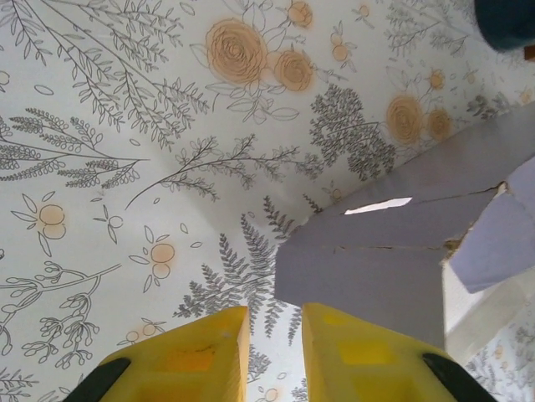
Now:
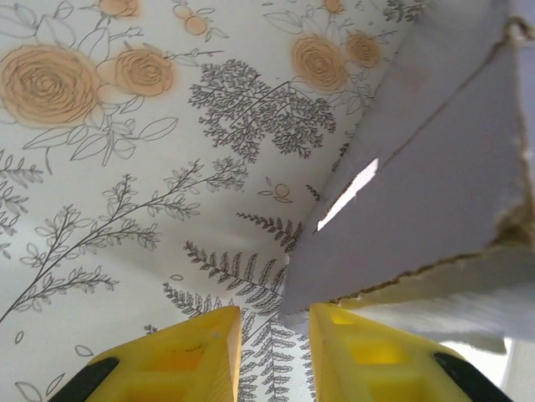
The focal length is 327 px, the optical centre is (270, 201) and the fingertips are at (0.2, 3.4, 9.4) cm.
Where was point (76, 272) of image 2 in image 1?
[200, 180]
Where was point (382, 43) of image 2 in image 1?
[454, 126]
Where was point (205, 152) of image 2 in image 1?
[304, 144]
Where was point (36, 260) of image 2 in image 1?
[183, 160]
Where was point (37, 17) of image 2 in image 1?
[249, 2]
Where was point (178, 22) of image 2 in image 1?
[330, 45]
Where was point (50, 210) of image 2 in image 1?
[203, 134]
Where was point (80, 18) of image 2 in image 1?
[273, 15]
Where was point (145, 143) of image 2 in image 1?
[272, 119]
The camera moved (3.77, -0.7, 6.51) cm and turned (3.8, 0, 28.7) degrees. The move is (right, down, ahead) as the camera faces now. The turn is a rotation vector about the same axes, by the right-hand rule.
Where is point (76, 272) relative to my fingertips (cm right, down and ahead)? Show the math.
In image 1: (200, 180)
Lens distortion: small
Corrected for the turn = (200, 180) rotated by (-3.8, 0, -28.7) degrees = (204, 237)
Disparity in x = 204 - 76 = 128 px
Pixels from centre = 204 - 270 = -66 px
Depth = (focal length × move right - pixels from centre × move ahead) / disparity = (327 × 3.77 - (-66) × 6.51) / 128 = (1232.79 - (-429.66)) / 128 = 1662.45 / 128 = 13.0 cm
Right of the camera = (x - centre x) × depth / focal length = (76 - 270) × 13.0 / 327 = -7.7 cm
Down from the camera = (y - centre y) × depth / focal length = (272 - 201) × 13.0 / 327 = 2.8 cm
Offset = (right, down, depth) - fingertips = (-7.7, 2.8, 13.0) - (0.2, 3.4, 9.4) = (-7.9, -0.6, 3.6) cm
If I closed now, would that point be between the fingertips? no
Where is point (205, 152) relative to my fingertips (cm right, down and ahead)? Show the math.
In image 1: (304, 144)
Lens distortion: small
Corrected for the turn = (304, 144) rotated by (-3.8, 0, -28.7) degrees = (278, 156)
Disparity in x = 278 - 205 = 73 px
Pixels from centre = 278 - 270 = 8 px
Depth = (focal length × move right - pixels from centre × move ahead) / disparity = (327 × 3.77 - 8 × 6.51) / 73 = (1232.79 - 52.08) / 73 = 1180.71 / 73 = 16.2 cm
Right of the camera = (x - centre x) × depth / focal length = (205 - 270) × 16.2 / 327 = -3.2 cm
Down from the camera = (y - centre y) × depth / focal length = (152 - 201) × 16.2 / 327 = -2.4 cm
Offset = (right, down, depth) - fingertips = (-3.2, -2.4, 16.2) - (0.2, 3.4, 9.4) = (-3.4, -5.8, 6.8) cm
If I closed now, would that point be between the fingertips? no
